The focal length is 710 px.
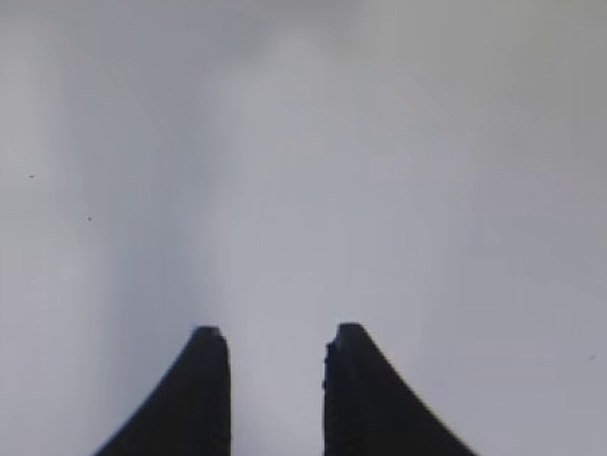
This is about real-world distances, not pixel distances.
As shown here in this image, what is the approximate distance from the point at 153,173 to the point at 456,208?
0.482ft

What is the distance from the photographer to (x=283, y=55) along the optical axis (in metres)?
0.333

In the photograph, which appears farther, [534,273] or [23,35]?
[534,273]

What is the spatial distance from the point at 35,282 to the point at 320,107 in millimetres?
159

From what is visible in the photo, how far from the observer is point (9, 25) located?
323 mm

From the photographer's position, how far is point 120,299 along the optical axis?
33.8 centimetres

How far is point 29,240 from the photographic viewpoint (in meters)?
0.333

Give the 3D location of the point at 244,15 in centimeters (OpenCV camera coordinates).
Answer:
(-2.8, -10.1, 33.0)

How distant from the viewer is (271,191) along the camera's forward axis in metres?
0.339

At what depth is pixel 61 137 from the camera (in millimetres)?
329

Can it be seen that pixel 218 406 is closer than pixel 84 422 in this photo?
Yes

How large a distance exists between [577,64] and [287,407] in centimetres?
21.7

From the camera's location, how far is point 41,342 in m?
0.338

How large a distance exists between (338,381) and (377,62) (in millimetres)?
257

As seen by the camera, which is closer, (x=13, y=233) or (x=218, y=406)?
(x=218, y=406)

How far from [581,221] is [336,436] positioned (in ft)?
0.918

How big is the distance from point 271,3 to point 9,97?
0.428ft

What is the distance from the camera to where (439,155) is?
34.3 cm

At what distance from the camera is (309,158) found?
33.9cm

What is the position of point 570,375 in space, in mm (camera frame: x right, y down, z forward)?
(131, 72, 358)

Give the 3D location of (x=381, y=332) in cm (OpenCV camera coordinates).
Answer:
(3.8, 5.1, 34.9)

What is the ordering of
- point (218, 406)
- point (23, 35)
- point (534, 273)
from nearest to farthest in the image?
point (218, 406) < point (23, 35) < point (534, 273)

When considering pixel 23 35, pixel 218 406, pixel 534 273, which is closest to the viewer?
pixel 218 406
